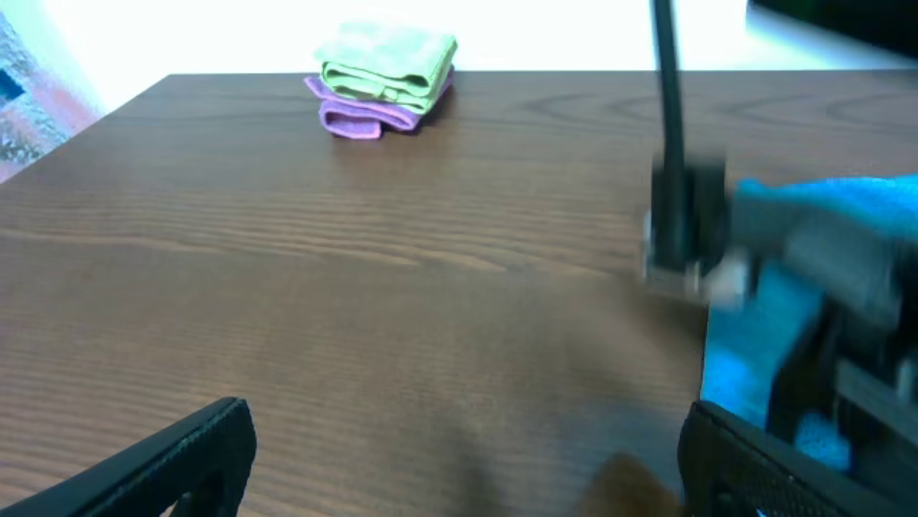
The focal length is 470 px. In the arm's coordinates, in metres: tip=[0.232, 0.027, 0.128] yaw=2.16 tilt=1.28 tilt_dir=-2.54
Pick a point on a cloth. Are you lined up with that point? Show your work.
Cloth: at (383, 62)
Spot straight below the gripper: below the picture
Gap right in the picture ≈ -0.080 m
Gap up in the picture ≈ 0.411 m
Picture right, in the arm's axes = (cos(yaw), sin(yaw)) = (cos(2.16), sin(2.16)) = (-0.556, 0.831)
Picture up, in the arm's axes = (-sin(yaw), cos(yaw)) = (-0.831, -0.556)
Move = gap right × picture right + gap up × picture up = -0.080 × (-0.556, 0.831) + 0.411 × (-0.831, -0.556) = (-0.297, -0.295) m
New position = tip + move = (0.232, 0.027) + (-0.297, -0.295) = (-0.065, -0.268) m
Distance to move = √((-0.297)² + (-0.295)²) = 0.419 m
Lined up (within 0.02 m)? 0.419 ≥ 0.02, so no
